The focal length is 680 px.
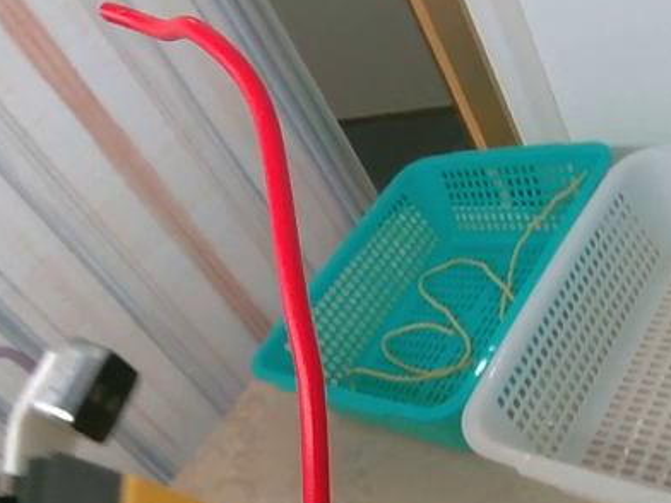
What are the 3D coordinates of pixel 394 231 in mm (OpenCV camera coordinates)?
(70, -22, 810)

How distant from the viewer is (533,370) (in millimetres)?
530

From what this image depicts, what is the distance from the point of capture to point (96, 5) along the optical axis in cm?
76.1

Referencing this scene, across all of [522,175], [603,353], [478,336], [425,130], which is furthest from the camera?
[425,130]

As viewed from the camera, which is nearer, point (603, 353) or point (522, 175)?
point (603, 353)

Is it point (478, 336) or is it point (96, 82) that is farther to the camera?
point (96, 82)

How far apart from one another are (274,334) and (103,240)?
241 millimetres

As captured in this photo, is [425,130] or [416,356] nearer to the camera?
[416,356]

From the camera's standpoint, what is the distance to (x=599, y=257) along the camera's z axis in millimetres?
595

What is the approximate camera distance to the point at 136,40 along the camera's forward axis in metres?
0.793

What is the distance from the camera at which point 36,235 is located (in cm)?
72.8

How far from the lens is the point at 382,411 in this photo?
0.541m

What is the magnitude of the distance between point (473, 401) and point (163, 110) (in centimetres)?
52.9

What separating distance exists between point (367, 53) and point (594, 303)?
257.4cm

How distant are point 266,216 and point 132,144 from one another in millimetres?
210

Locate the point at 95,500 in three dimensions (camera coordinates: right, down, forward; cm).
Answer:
(-8.9, 9.2, 24.0)

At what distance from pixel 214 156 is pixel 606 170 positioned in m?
0.469

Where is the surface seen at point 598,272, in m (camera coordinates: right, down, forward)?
(0.228, 0.019, 0.590)

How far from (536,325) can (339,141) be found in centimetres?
51.3

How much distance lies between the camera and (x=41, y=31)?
0.723 m

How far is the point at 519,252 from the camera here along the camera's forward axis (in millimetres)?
749

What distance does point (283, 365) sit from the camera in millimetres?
691

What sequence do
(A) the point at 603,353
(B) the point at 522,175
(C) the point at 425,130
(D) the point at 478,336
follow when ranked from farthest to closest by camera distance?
(C) the point at 425,130 → (B) the point at 522,175 → (D) the point at 478,336 → (A) the point at 603,353
